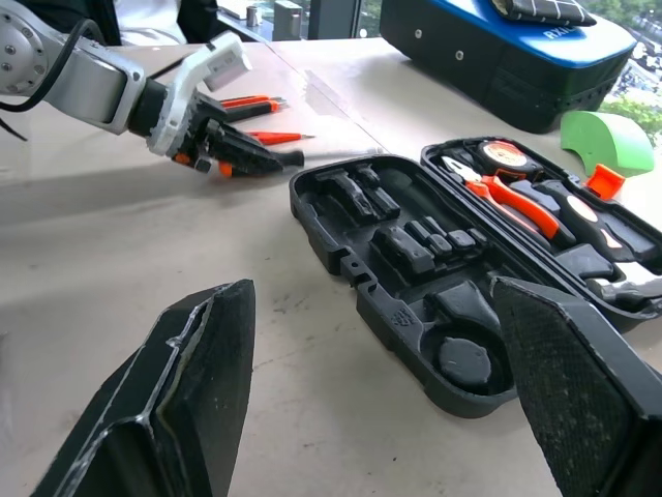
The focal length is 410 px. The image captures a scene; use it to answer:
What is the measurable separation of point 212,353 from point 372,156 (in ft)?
1.092

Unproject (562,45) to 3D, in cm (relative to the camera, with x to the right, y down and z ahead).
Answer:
(29.5, -25.6, 49.9)

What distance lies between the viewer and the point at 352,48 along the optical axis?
0.705 meters

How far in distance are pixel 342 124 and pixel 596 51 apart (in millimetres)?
343

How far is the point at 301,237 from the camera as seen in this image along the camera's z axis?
337 millimetres

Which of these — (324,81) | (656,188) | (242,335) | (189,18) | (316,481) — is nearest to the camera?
(242,335)

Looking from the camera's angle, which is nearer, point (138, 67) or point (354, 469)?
point (354, 469)

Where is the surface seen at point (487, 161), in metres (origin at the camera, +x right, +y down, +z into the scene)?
(0.166, -0.092, 0.413)

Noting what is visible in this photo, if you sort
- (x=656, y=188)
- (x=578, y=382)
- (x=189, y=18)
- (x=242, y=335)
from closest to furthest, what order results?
1. (x=578, y=382)
2. (x=242, y=335)
3. (x=656, y=188)
4. (x=189, y=18)

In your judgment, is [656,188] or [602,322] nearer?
[602,322]

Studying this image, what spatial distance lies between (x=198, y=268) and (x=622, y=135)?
18.63 inches

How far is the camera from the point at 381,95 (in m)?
0.567

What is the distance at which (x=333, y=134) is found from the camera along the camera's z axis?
1.553ft

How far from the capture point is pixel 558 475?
0.073 metres

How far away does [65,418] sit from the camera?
0.217 meters

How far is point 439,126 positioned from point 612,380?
495mm

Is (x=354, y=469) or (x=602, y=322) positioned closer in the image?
(x=602, y=322)

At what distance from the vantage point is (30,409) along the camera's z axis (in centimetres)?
21.9

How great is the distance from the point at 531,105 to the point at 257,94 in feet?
1.147

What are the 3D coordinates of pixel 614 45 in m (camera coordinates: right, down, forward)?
(0.389, -0.277, 0.538)

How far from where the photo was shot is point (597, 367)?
0.063 metres

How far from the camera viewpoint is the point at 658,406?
0.056 m

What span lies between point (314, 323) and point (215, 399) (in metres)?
0.206
